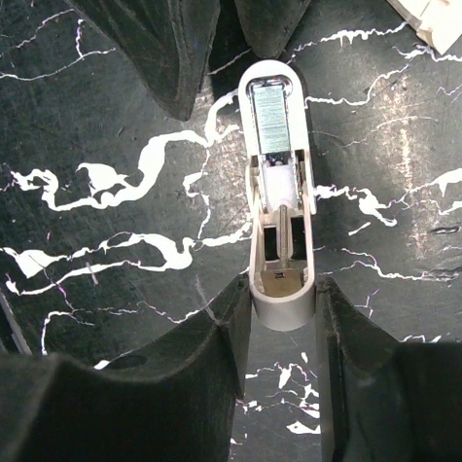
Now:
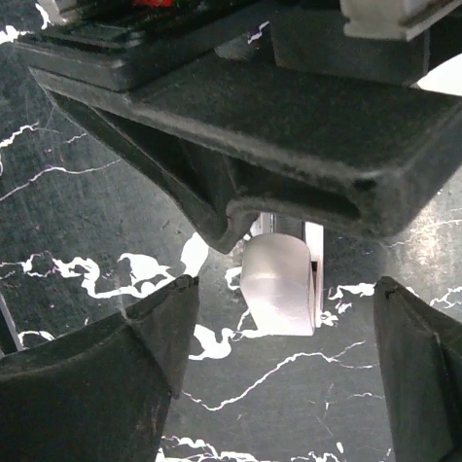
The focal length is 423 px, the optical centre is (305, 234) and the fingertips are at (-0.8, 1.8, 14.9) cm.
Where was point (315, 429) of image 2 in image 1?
[280, 339]
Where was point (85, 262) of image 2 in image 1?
[43, 173]
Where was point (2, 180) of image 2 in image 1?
out of view
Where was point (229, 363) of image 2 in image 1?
[190, 273]
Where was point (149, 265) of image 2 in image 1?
[107, 174]
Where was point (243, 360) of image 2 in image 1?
[205, 270]
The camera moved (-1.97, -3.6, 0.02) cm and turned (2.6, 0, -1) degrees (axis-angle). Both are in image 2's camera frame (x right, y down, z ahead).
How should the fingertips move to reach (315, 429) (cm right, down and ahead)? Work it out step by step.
Same point in image 1: (280, 339)
Lens distortion: small
Without the rotation = (280, 339) rotated by (-2.6, 0, 1) degrees = (278, 359)
Disparity in y = 359 - 429 = -70 px
Pixels from centre = 359 - 234 = 125 px
Depth = (focal length * move down - pixels from centre * move ahead) / disparity = (423 * (-3.6) - 125 * 0.02) / (-70) = (-1522.8 - 2.5) / (-70) = -1525.3 / (-70) = 21.8 cm
Right of the camera = (x - centre x) * depth / focal length = (315 - 305) * 21.8 / 423 = 0.5 cm
Down from the camera = (y - centre y) * depth / focal length = (429 - 234) * 21.8 / 423 = 10.0 cm
Offset = (right, down, depth) - fingertips = (0.5, 10.0, 21.8) - (-0.8, 1.8, 14.9) = (1.3, 8.2, 6.9) cm
Is that point where the fingertips would close? no
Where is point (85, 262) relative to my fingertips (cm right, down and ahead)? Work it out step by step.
Same point in image 1: (43, 173)
Lens distortion: small
Without the rotation = (43, 173) rotated by (-2.6, 0, 1) degrees = (45, 188)
Disparity in y = 188 - 262 = -74 px
Pixels from centre = 188 - 234 = -46 px
Depth = (focal length * move down - pixels from centre * move ahead) / disparity = (423 * (-3.6) - (-46) * 0.02) / (-74) = (-1522.8 - (-0.92)) / (-74) = -1521.88 / (-74) = 20.6 cm
Right of the camera ≈ -10.9 cm
Down from the camera ≈ 1.3 cm
Offset = (right, down, depth) - fingertips = (-10.9, 1.3, 20.6) - (-0.8, 1.8, 14.9) = (-10.1, -0.5, 5.7) cm
Is that point where the fingertips would close? no
